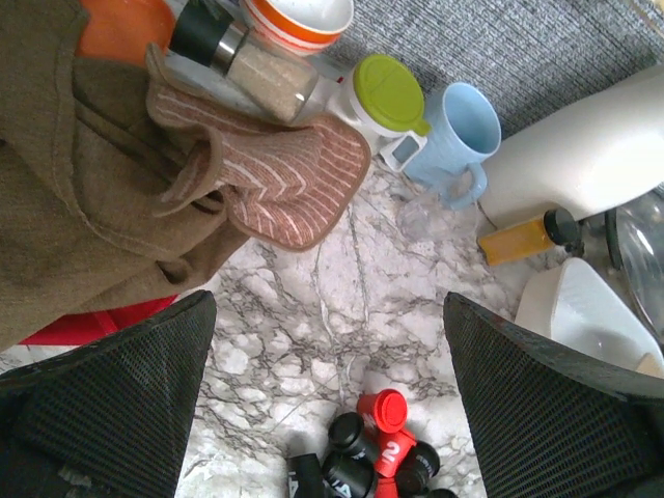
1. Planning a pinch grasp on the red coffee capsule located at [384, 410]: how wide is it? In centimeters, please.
Something like 5 cm.
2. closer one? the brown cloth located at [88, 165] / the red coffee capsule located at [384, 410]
The brown cloth is in front.
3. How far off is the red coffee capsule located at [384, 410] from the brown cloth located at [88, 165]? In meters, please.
They're about 0.29 m apart.
